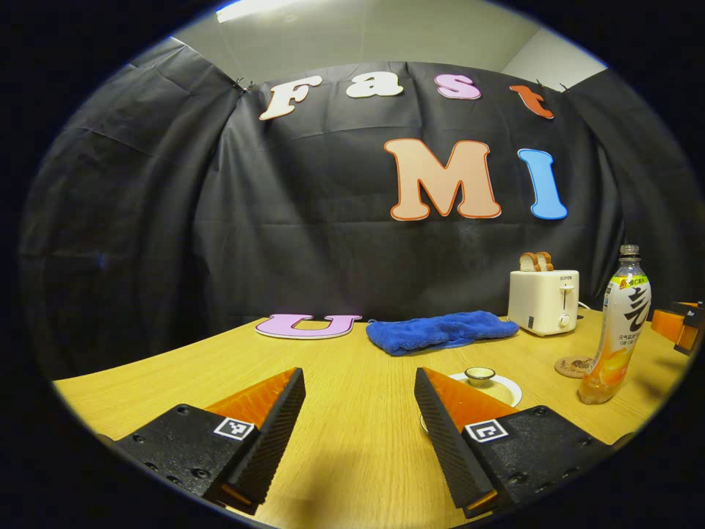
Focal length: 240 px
Tell me the distance from the camera to the cream two-slot toaster located at <544, 301>. Measure in m. A rough figure will do. About 0.41m from the camera.
Give me the range from the camera to the pale wooden table located at <349, 441>. Measure in m. A rough figure will do. Estimated at 0.17m.
farther from camera: the spot at pixel <403, 434> or the crumpled blue towel located at <440, 330>? The crumpled blue towel located at <440, 330> is the farther one.
